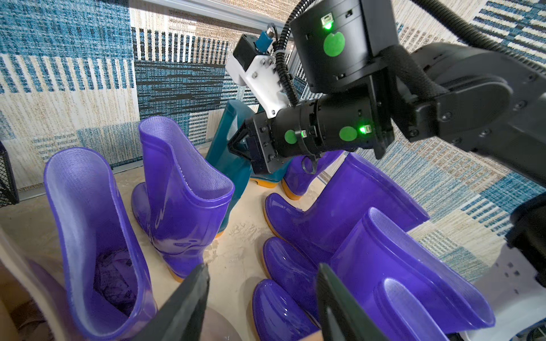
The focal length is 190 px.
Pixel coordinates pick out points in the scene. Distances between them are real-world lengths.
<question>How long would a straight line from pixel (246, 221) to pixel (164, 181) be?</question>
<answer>about 291 millimeters</answer>
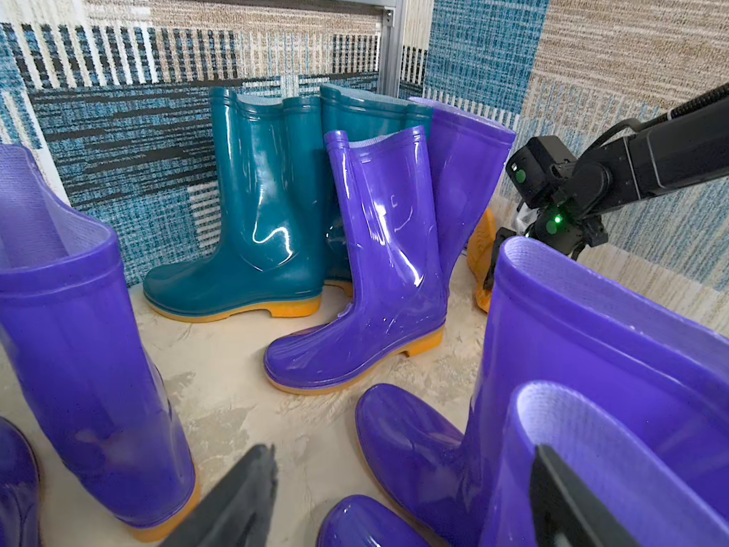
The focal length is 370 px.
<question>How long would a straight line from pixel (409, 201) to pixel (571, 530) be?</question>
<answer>about 405 millimeters</answer>
